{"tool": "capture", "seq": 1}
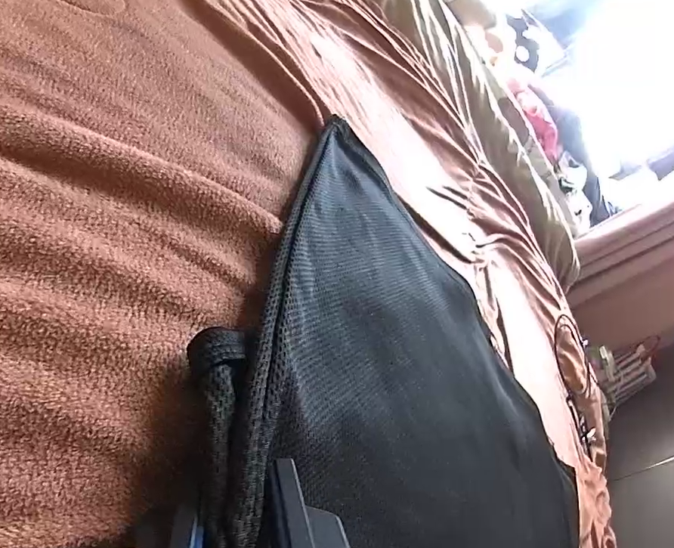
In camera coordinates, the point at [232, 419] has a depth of 11.1 cm.
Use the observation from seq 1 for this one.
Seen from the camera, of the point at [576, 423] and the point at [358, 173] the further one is the point at [576, 423].
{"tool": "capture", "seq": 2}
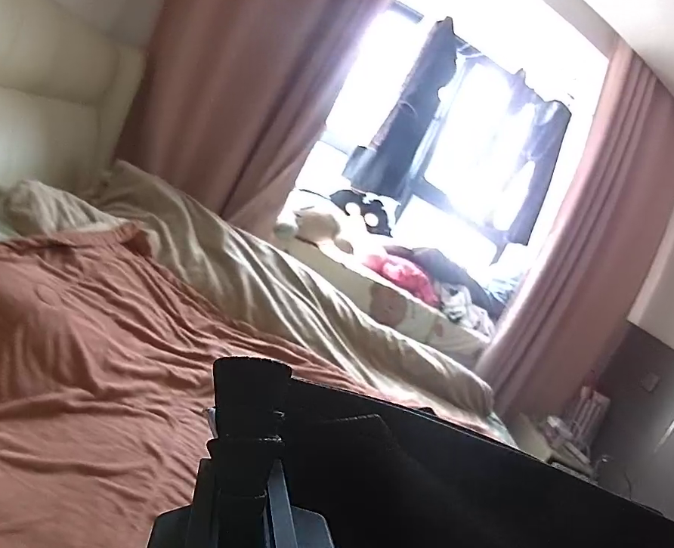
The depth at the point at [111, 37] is 115.8 cm.
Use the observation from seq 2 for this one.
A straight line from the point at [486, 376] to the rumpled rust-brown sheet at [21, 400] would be 178.7 cm long.
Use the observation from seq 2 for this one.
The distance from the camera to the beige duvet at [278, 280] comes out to 133.8 cm.
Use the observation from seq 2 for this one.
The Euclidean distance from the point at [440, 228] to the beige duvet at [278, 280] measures 116.5 cm.
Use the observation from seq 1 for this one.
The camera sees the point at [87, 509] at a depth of 7.8 cm.
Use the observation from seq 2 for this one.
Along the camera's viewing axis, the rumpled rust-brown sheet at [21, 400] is 49.0 cm out.
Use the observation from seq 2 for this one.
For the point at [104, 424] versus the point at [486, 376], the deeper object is the point at [486, 376].
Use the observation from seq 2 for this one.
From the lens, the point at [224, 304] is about 111.8 cm away.
